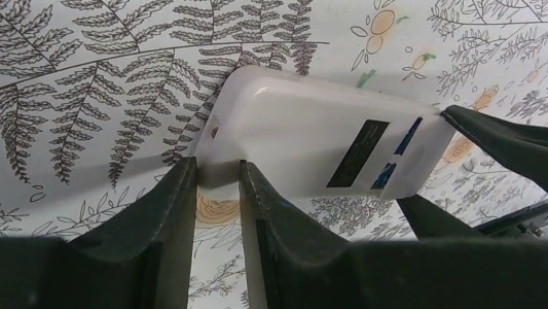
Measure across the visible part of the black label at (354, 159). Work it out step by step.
True size ~ 3.6 cm
Endpoints: (338, 187), (378, 120)
Size in pixels = sqrt((378 - 338)**2 + (187 - 120)**2) = 78 px
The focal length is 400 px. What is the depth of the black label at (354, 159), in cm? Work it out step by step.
Distance = focal length * true size / size in pixels = 400 * 3.6 / 78 = 18.5 cm
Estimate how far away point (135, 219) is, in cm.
8.9
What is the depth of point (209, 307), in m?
0.232
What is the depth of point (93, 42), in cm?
11.5
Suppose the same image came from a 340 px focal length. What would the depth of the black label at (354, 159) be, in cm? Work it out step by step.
Distance = focal length * true size / size in pixels = 340 * 3.6 / 78 = 15.7 cm
